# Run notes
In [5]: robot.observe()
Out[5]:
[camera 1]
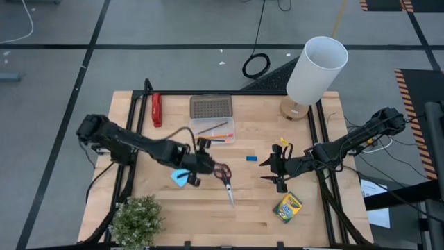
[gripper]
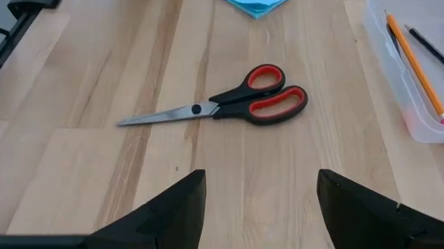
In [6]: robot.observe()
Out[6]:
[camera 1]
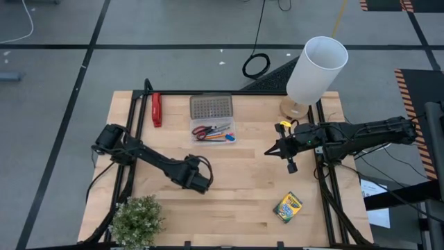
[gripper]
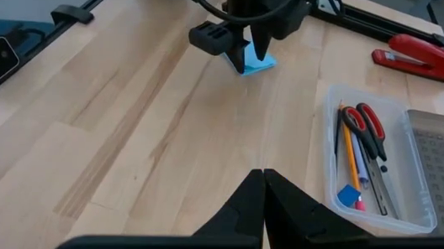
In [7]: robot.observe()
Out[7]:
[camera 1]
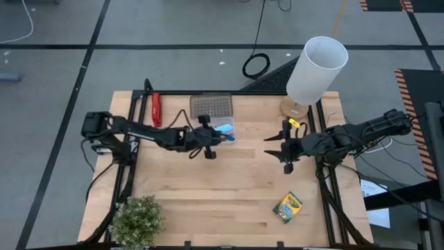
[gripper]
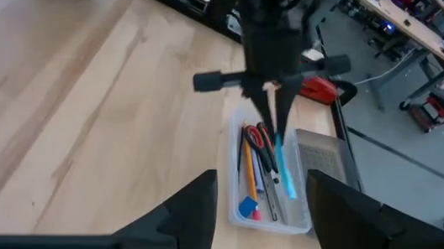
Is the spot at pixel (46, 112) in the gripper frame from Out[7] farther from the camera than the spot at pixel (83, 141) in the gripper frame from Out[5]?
Yep.
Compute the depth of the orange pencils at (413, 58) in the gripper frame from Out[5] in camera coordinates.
31.3 centimeters.
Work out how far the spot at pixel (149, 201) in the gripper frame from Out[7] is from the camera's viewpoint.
35.2 centimeters.
